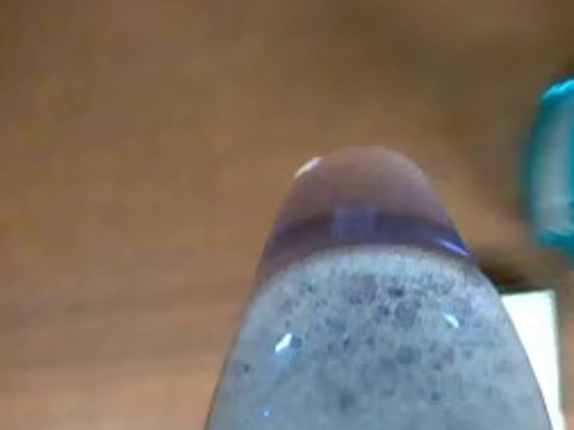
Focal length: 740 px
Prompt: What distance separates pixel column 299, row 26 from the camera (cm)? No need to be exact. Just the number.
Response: 37

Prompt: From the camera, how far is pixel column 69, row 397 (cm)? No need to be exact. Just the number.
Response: 40

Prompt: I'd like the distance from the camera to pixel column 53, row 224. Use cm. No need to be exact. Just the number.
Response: 39

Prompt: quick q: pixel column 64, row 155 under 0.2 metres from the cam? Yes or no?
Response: No

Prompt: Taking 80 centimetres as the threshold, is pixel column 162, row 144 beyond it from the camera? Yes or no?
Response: No

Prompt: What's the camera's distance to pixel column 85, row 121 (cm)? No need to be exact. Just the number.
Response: 39

